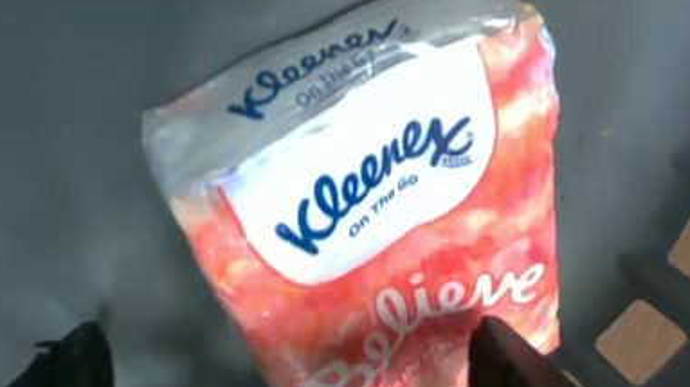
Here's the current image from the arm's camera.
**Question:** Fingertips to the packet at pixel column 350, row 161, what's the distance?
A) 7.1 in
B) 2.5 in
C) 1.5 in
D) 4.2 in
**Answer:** C)

